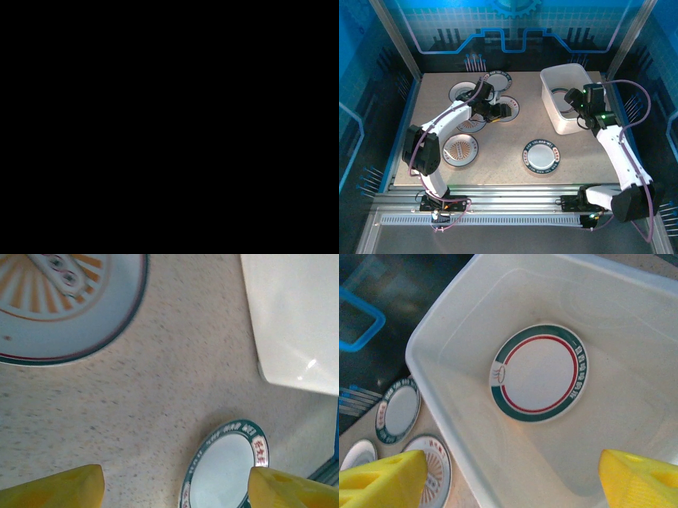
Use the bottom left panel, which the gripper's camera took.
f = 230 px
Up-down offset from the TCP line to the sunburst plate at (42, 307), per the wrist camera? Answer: 5.4 centimeters up
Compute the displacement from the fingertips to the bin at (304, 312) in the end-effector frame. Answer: 13.9 centimeters right, then 4.0 centimeters up, then 19.5 centimeters forward
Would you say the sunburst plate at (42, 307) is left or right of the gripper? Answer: left
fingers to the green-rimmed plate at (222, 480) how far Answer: 26.3 centimeters
